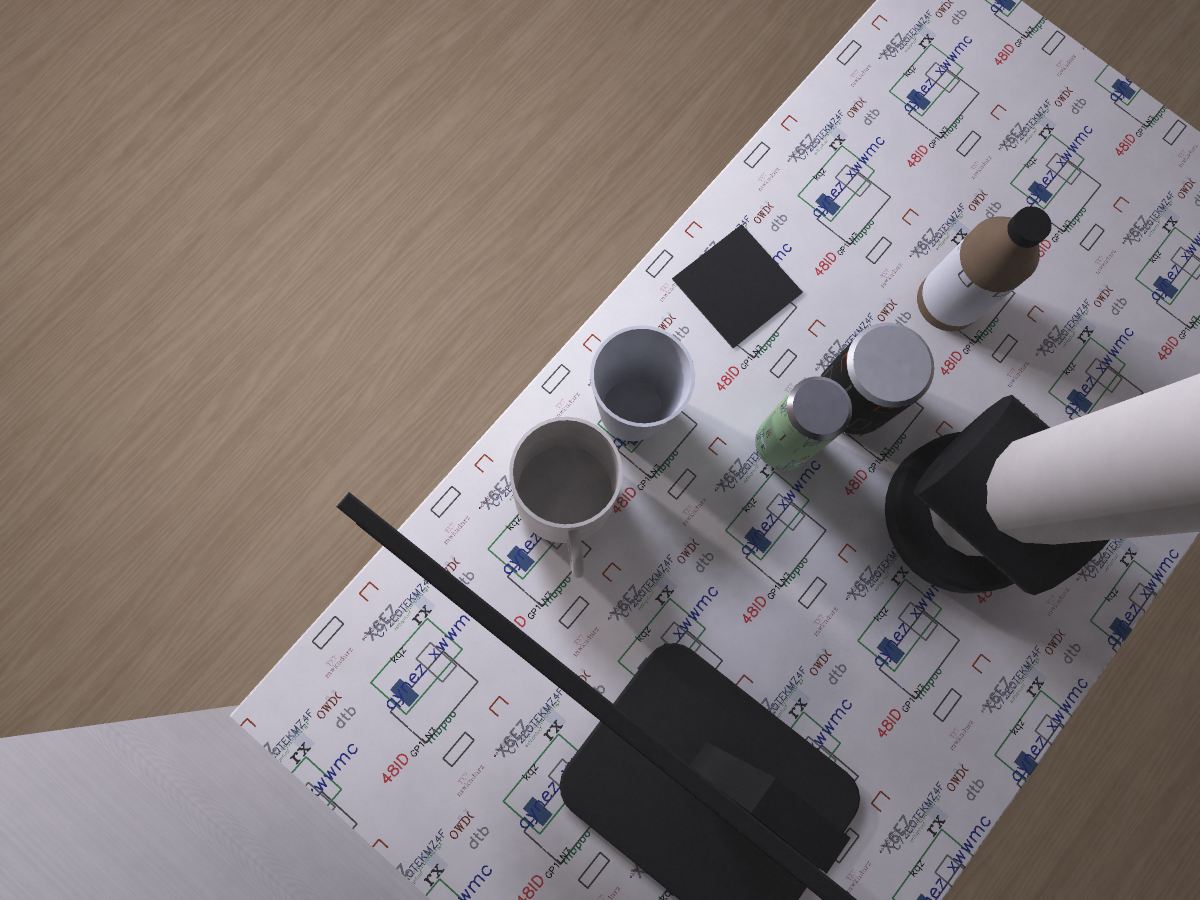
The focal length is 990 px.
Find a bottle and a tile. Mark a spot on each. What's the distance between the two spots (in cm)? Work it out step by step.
Bottle: at (983, 269), depth ≈ 83.1 cm
Tile: at (737, 286), depth ≈ 94.8 cm
Offset across the image ≈ 19.0 cm
Depth offset = 94.8 − 83.1 = 11.7 cm
Straight-line distance = √(offset across the image² + depth offset²) = √(19.0² + 11.7²) = 22.3 cm
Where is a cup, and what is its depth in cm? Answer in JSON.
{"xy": [641, 381], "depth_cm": 92.2}
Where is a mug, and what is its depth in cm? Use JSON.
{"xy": [565, 482], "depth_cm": 89.9}
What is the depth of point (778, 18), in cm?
197.7
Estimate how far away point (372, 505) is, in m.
1.737
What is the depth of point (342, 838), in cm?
79.0
